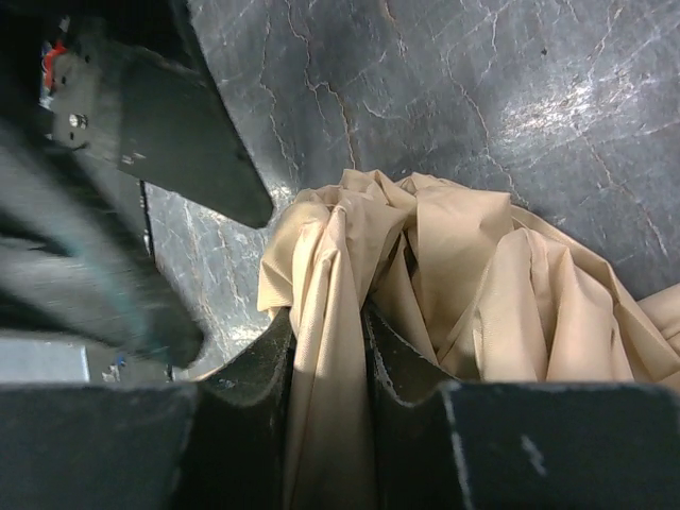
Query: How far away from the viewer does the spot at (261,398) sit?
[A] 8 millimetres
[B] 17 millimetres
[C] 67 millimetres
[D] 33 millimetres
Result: C
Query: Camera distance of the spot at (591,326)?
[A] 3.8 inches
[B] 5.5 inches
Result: A
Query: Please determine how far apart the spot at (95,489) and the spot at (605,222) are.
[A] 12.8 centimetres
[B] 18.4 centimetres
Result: A
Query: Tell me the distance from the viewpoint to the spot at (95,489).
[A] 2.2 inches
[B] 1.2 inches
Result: B
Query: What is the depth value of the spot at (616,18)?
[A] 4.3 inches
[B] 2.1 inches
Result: A
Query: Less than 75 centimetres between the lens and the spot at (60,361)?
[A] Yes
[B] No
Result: A
